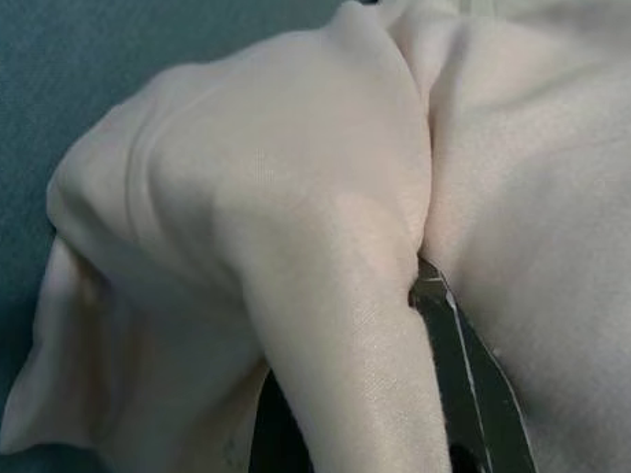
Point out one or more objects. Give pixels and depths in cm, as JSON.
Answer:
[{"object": "cloth", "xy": [344, 339], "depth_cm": 6.3}]

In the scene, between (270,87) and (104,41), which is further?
(104,41)

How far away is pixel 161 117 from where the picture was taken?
0.343 ft

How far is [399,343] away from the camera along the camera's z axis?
0.211 ft

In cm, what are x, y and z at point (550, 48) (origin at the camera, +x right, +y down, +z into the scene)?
(5.2, -4.1, 11.9)

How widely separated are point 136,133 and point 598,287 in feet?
0.27

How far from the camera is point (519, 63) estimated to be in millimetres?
116

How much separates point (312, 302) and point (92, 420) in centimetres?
12.1

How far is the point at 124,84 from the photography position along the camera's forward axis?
0.24 metres

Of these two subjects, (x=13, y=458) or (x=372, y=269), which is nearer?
(x=372, y=269)

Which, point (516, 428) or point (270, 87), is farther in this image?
point (270, 87)

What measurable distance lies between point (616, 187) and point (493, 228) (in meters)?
0.02

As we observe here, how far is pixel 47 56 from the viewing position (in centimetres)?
19.1

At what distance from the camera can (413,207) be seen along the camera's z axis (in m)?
0.09

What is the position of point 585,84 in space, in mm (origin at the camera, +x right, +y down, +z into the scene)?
(53, -30, 106)

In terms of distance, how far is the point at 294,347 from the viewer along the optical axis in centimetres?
6.5

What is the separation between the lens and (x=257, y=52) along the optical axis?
0.12 meters

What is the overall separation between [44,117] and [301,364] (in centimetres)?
16.9
